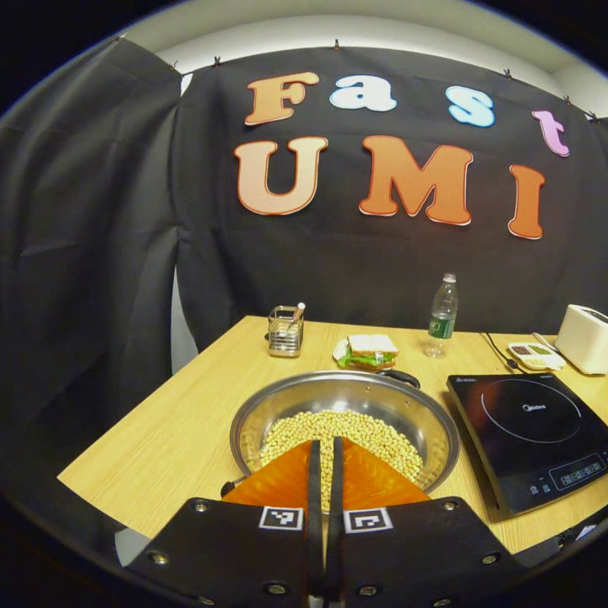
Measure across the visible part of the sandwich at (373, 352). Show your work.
Real size ~ 11.7 cm
Edges: (346, 352), (398, 352)
Apparent size = 398 - 346 = 52 px
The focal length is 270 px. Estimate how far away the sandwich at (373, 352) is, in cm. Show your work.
Depth = focal length * real size / apparent size = 270 * 11.7 / 52 = 60.8 cm
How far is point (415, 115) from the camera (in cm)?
63.6
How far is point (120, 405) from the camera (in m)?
0.652
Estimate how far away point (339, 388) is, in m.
0.389
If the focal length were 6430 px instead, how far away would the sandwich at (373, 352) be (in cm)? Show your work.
Depth = focal length * real size / apparent size = 6430 * 11.7 / 52 = 1446.8 cm
